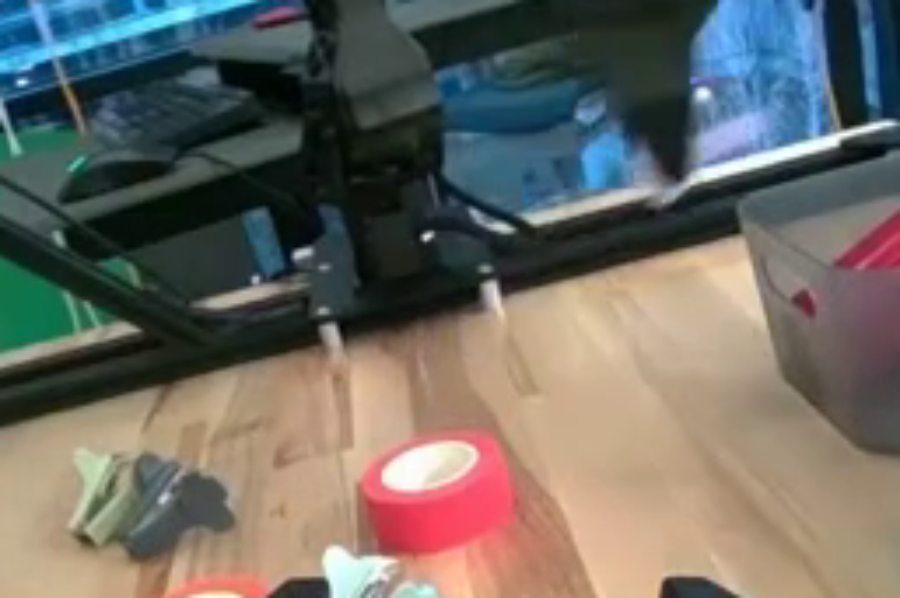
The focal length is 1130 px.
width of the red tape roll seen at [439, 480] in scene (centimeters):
6.1
